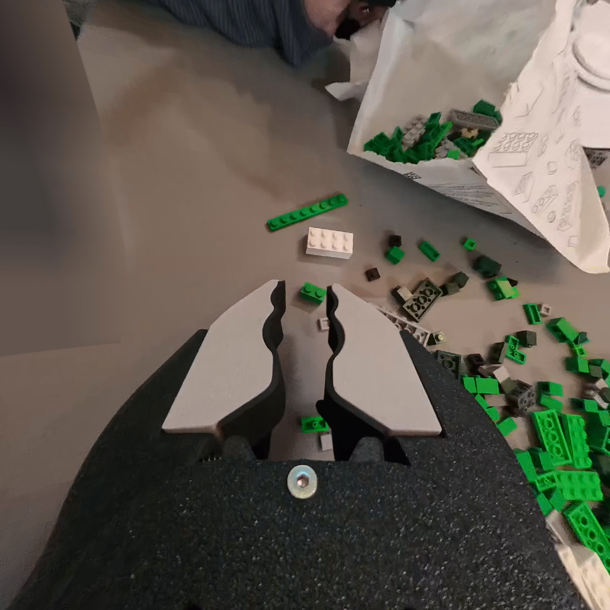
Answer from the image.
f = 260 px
The spot at column 228, row 185 or the spot at column 363, row 443: which one is nearer the camera?
=> spot at column 363, row 443
What's the camera depth reading for the spot at column 392, row 75 in mm? Digits only.
=> 181
Depth of the spot at column 280, row 80 from the viewer in mm? Digits only.
=> 222
What is the direct line distance between the spot at column 392, row 75 and the spot at column 220, row 150 in mm? Digits only.
=> 135
Determine the distance from the spot at column 363, row 443 to the spot at column 555, row 543. (Unit: mm) Digits only.
=> 197
Tell me whether the spot at column 276, row 414 is closer to the camera than the spot at column 220, row 150.
=> yep
Report the depth value at the spot at column 555, row 543. (Unit: mm) Digits only.
=> 152
